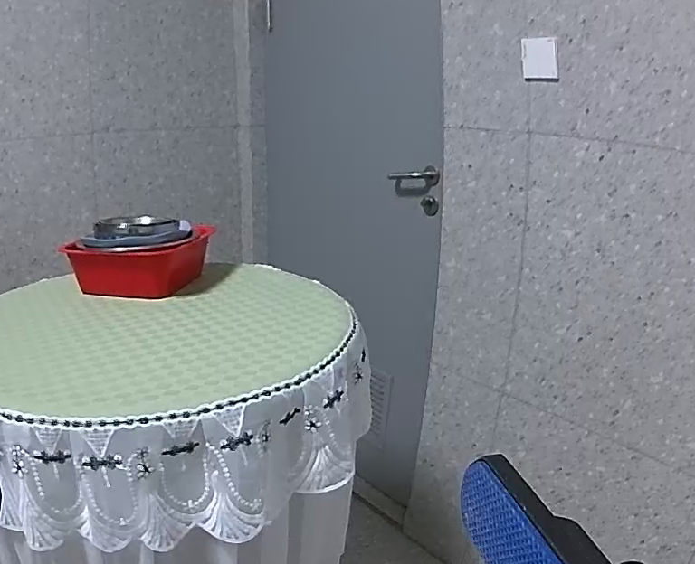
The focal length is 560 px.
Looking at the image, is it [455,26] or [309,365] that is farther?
[455,26]

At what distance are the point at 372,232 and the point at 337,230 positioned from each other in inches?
7.25

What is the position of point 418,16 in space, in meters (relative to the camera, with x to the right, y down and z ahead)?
(0.245, -0.787, 1.555)

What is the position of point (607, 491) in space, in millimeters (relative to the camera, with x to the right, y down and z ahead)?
(682, 505, 1247)

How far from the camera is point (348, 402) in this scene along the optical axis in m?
0.716

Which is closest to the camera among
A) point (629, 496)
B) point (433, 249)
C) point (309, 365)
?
point (309, 365)

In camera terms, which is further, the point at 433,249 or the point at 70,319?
the point at 433,249

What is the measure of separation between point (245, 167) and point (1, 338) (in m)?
1.752

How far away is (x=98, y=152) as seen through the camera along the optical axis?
6.247ft

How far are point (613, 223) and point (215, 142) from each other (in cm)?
161.8

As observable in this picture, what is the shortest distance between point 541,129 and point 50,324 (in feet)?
3.795

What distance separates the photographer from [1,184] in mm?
1676

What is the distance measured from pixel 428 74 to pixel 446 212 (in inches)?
16.15

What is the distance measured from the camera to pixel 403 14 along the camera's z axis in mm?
1594

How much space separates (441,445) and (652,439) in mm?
710

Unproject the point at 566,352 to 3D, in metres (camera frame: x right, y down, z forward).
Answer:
(0.554, 0.166, 1.324)

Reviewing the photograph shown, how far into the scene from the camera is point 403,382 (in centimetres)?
184.9

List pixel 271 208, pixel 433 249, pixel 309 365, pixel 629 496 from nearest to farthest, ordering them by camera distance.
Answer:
1. pixel 309 365
2. pixel 629 496
3. pixel 433 249
4. pixel 271 208

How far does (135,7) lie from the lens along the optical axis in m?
1.884

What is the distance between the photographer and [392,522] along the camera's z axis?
1898mm

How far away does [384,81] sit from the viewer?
1.727 meters

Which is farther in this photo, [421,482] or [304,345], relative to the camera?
[421,482]

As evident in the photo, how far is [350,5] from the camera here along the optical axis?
5.783ft
